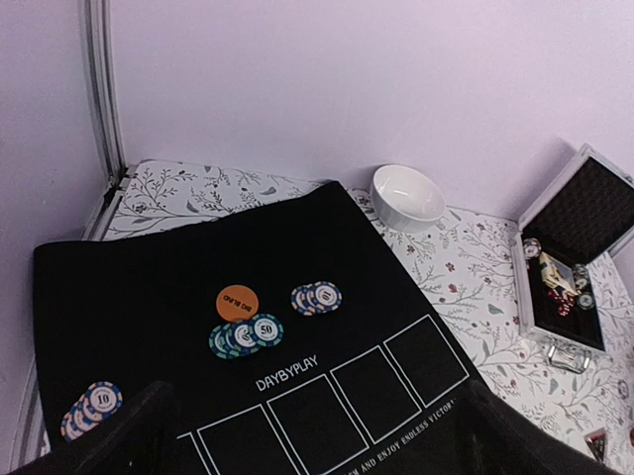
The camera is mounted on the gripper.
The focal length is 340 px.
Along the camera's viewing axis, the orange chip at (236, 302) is 0.373 m out.
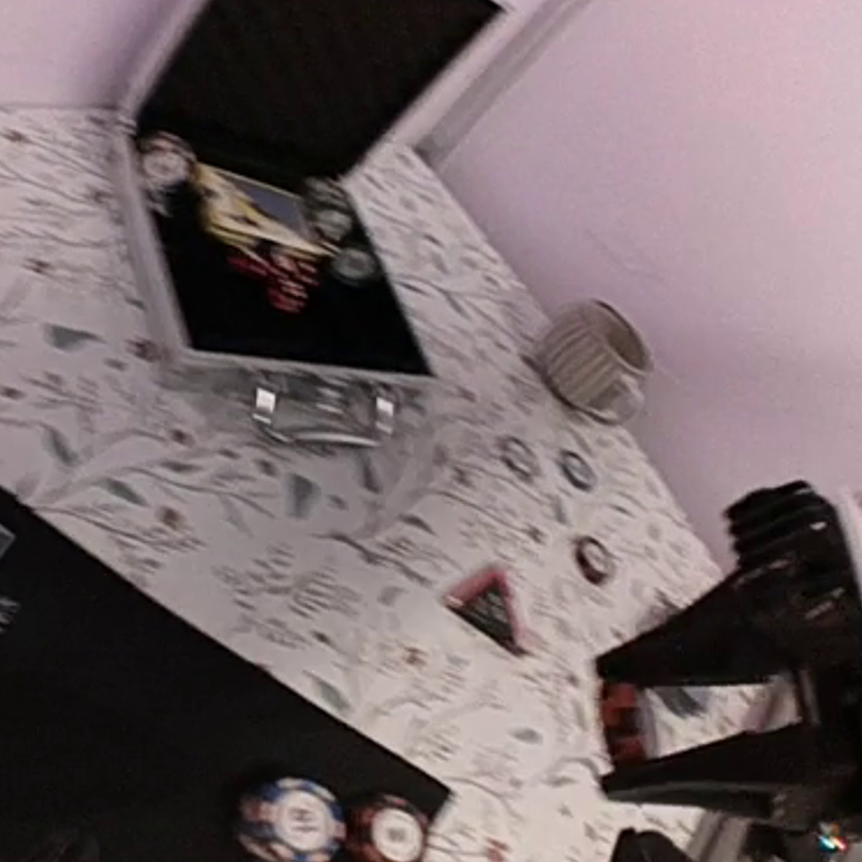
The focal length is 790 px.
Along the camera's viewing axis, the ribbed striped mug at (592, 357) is 0.670 m out.
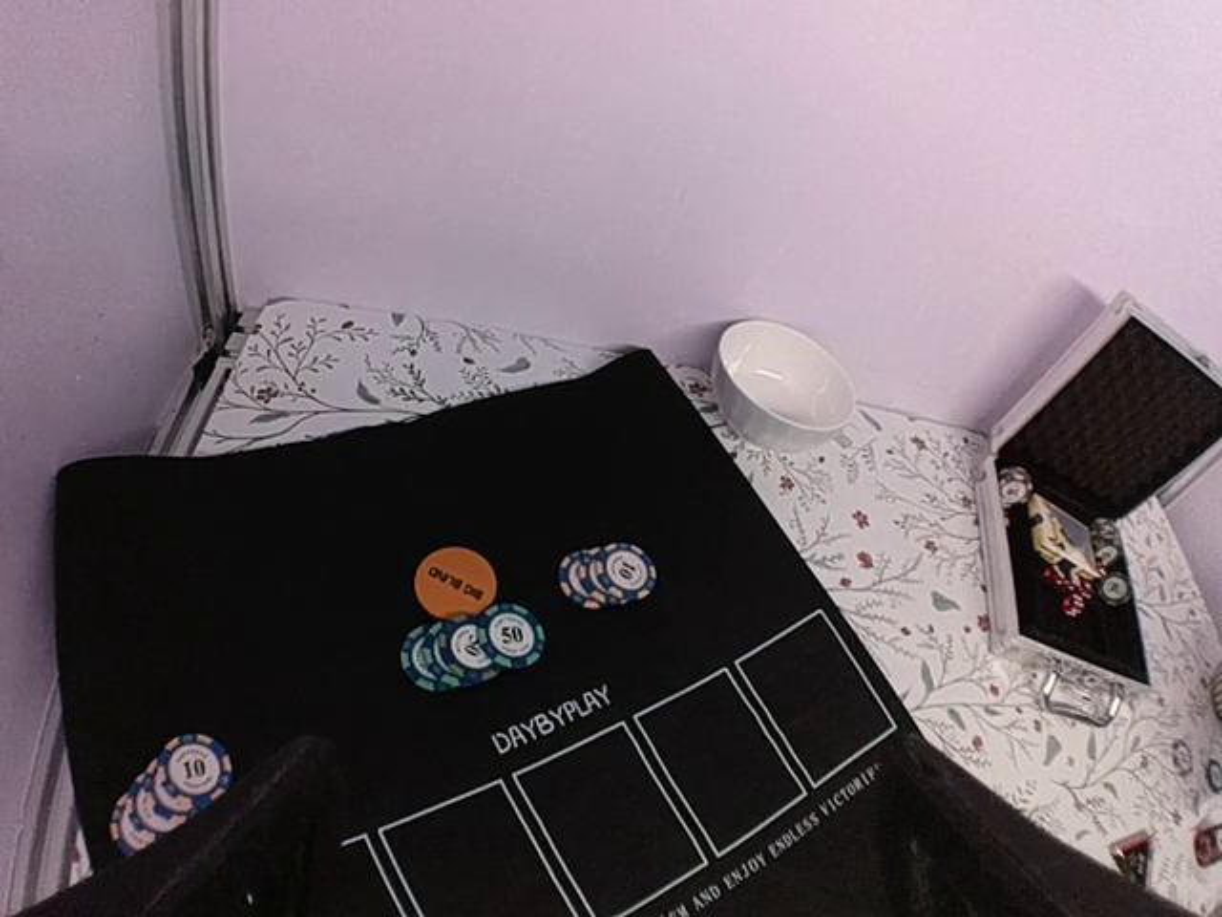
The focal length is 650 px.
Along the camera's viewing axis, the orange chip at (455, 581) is 0.371 m out.
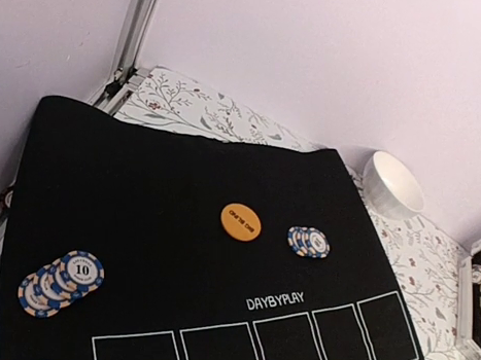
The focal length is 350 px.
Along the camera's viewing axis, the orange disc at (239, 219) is 0.392 m out.
